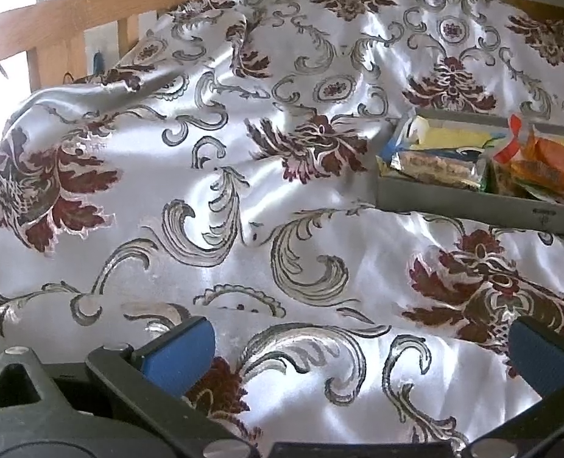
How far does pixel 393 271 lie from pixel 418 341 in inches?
3.49

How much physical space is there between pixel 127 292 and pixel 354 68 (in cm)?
51.8

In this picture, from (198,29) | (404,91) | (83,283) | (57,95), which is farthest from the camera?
(198,29)

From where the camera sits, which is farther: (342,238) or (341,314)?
(342,238)

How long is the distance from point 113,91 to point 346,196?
0.949 ft

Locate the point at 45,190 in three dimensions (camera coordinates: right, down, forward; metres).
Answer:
(-0.186, -0.027, 0.321)

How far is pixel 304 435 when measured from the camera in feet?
0.661

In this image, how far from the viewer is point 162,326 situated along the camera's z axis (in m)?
0.216

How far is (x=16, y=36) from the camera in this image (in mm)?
438

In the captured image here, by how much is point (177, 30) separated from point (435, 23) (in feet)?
1.503

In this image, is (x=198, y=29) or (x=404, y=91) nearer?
(x=404, y=91)

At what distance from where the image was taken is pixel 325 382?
0.225m

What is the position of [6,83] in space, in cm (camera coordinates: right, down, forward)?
(-113.4, -55.3, 152.0)

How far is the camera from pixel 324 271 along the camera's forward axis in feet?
1.093

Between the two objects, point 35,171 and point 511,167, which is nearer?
point 35,171

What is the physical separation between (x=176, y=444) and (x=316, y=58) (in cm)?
69.4

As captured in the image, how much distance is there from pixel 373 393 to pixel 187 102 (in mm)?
362

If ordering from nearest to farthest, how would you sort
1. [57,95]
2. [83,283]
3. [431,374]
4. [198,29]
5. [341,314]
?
[431,374], [83,283], [341,314], [57,95], [198,29]

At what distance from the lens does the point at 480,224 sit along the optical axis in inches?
15.40

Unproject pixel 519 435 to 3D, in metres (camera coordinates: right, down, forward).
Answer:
(0.034, 0.032, 0.057)

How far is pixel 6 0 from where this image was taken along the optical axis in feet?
4.166

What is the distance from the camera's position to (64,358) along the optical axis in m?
0.199

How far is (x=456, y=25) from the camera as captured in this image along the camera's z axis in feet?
2.403
